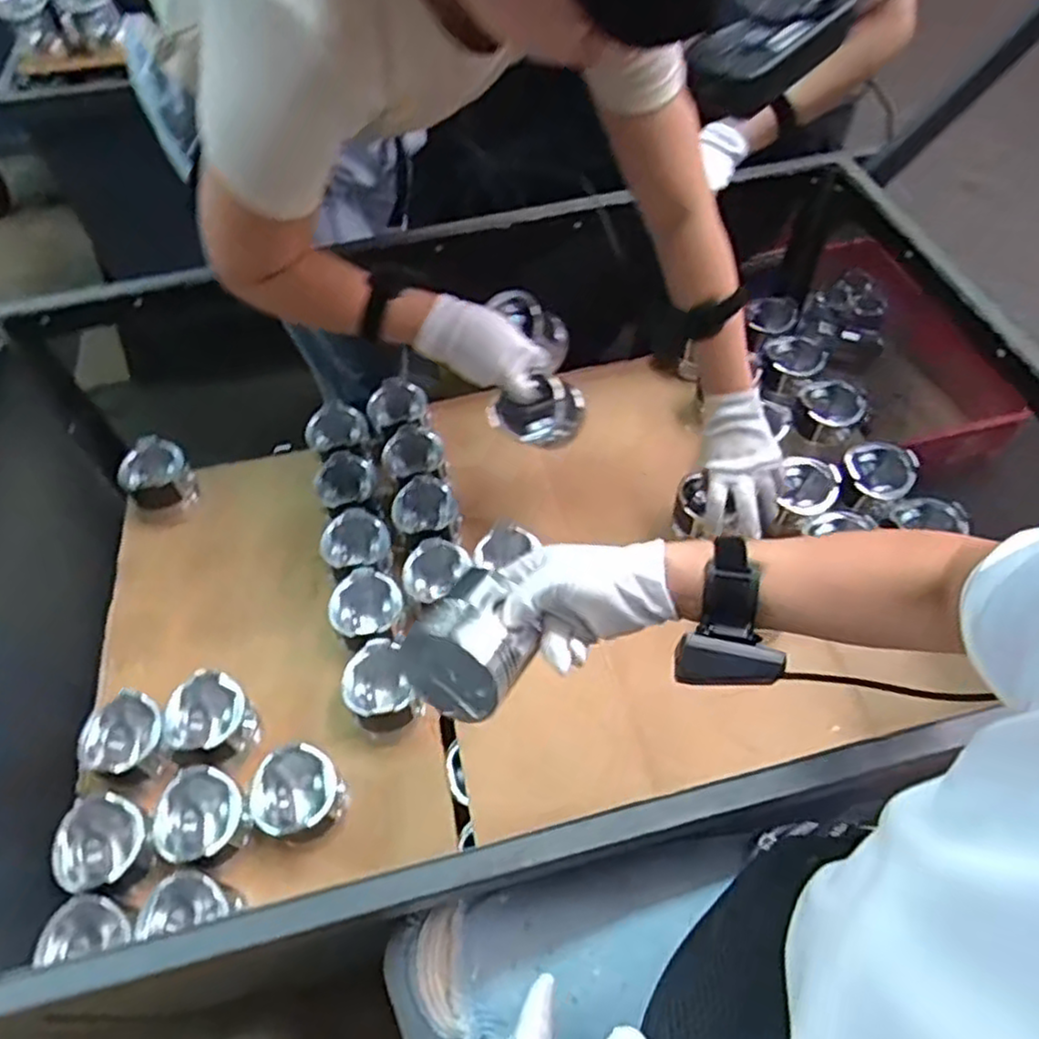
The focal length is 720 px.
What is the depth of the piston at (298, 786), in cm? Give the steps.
Edge pixels: (247, 796), (347, 796)
Real span ≈ 9.9 cm
Span in the image = 347 − 247 = 100 px
Distance from the camera = focal length × real span ÷ span in the image = 720 × 9.9 ÷ 100 = 71.3 cm
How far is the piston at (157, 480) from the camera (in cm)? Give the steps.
Edge pixels: (116, 477), (196, 477)
Real span ≈ 10.9 cm
Span in the image = 196 − 116 = 80 px
Distance from the camera = focal length × real span ÷ span in the image = 720 × 10.9 ÷ 80 = 98.1 cm
